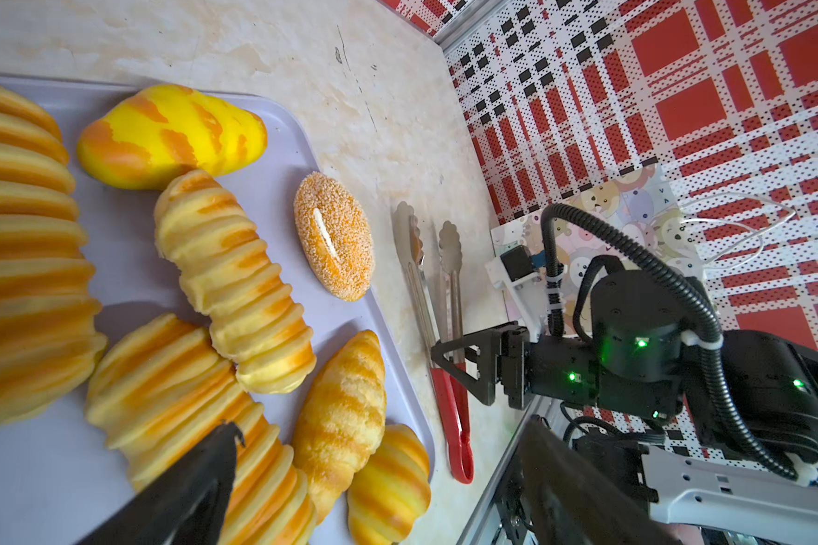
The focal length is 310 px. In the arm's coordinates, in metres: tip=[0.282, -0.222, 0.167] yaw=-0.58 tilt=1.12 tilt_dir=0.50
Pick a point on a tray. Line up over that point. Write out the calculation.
Tray: at (30, 484)
Going straight down, the gripper lands at: (198, 436)
Offset right in the image ≈ -0.068 m
Offset up in the image ≈ -0.017 m
Image right, in the arm's axes = (cos(yaw), sin(yaw)) = (cos(-0.58), sin(-0.58)) = (0.836, -0.548)
Image up, in the arm's axes = (-sin(yaw), cos(yaw)) = (0.548, 0.836)
Move = offset right · image right + offset up · image up = -0.068 · (0.836, -0.548) + (-0.017) · (0.548, 0.836) = (-0.066, 0.023) m
New position = tip + move = (0.282, -0.222) + (-0.066, 0.023) = (0.216, -0.199) m
Length of the move = √((-0.066)² + 0.023²) = 0.070 m
Lined up to begin with (within 0.02 m)? 0.070 ≥ 0.02, so no
